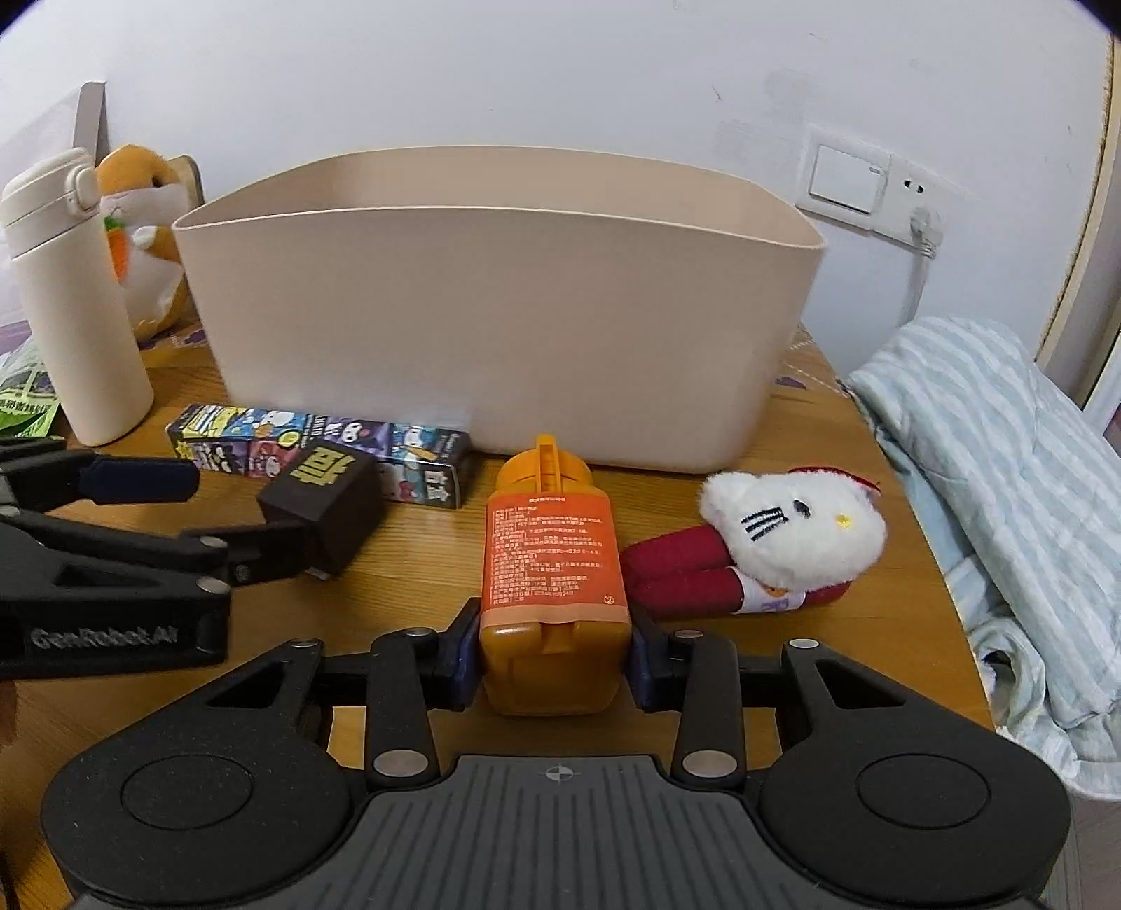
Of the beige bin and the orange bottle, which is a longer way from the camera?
The beige bin
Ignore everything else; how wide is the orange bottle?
3.1cm
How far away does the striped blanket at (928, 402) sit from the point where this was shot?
27.3cm
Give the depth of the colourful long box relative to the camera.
20.1cm
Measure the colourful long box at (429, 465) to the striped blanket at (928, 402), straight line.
30.2cm
